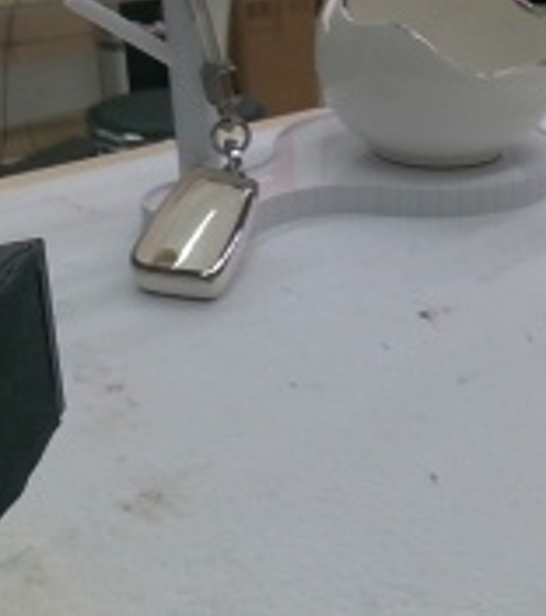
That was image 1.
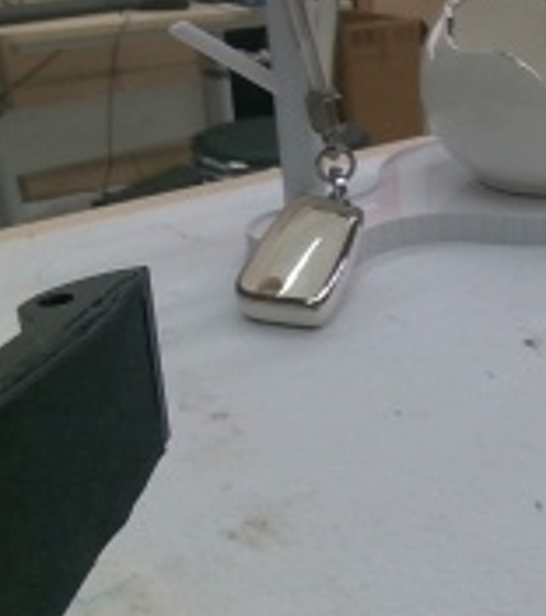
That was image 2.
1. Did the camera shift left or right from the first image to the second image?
left
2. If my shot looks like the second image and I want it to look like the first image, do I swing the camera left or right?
right
